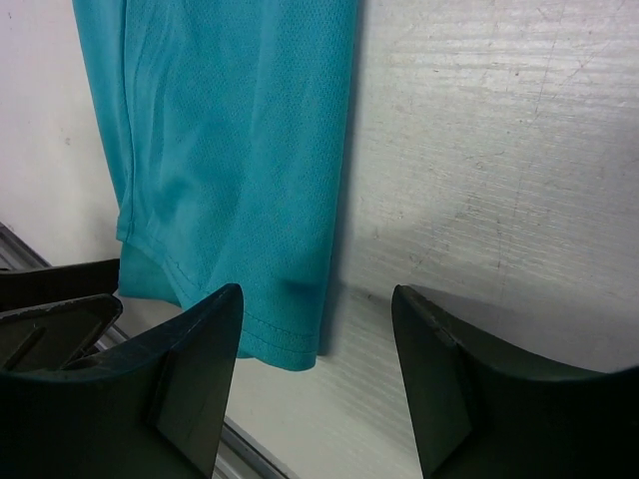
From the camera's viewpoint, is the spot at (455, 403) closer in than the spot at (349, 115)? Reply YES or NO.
YES
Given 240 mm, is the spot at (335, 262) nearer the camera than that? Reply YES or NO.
YES
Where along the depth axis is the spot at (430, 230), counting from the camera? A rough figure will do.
137 mm
